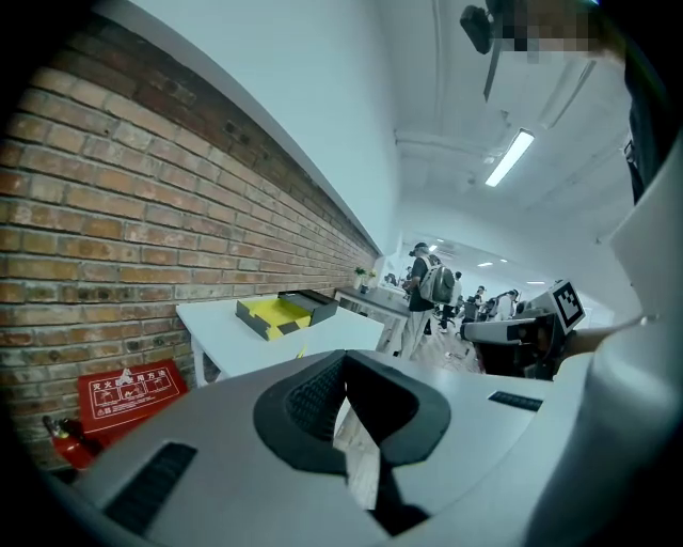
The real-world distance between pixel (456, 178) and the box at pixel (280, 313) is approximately 3.5m.
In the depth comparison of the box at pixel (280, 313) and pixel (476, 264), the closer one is the box at pixel (280, 313).
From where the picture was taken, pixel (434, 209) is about 3.0m away.
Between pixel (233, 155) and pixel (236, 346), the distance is 0.6m.
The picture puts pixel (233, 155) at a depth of 0.4m.
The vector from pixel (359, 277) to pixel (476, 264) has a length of 4.1m.
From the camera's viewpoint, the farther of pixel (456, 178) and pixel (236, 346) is pixel (456, 178).
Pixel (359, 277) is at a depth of 2.0m.
